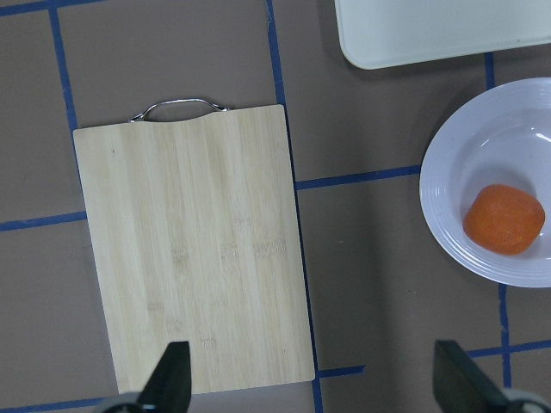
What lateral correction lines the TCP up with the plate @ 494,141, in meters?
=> Maybe 0.23 m to the right.
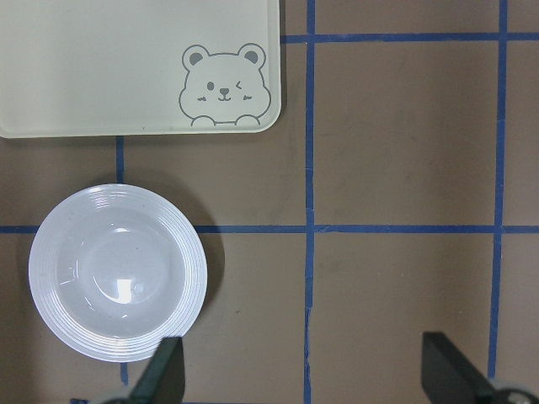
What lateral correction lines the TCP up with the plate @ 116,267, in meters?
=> Maybe 0.21 m to the left.
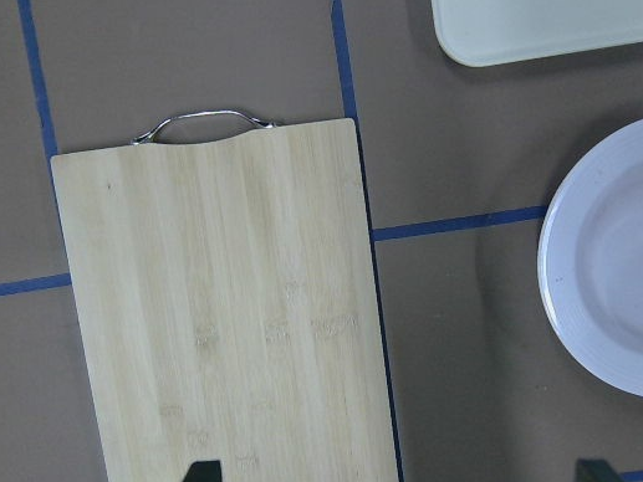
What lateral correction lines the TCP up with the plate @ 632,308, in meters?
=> Maybe 0.21 m to the right.
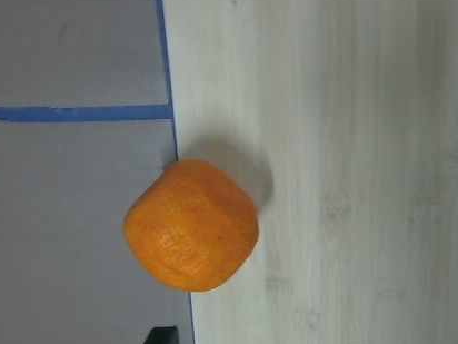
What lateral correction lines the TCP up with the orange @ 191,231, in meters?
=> Maybe 0.07 m to the left.
